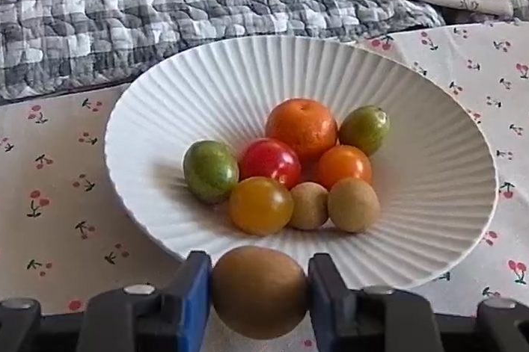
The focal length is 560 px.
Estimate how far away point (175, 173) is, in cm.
29.8
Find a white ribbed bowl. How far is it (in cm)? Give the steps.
Pixel: (436, 169)
Edge pixels: (108, 123), (496, 191)
Size in the image = √((496 - 108)² + (191 - 123)²) = 394 px
Actual size ≈ 21.3 cm
Distance = focal length × actual size / size in the image = 560 × 21.3 / 394 = 30.3 cm
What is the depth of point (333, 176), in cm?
30.1
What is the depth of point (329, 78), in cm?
37.5
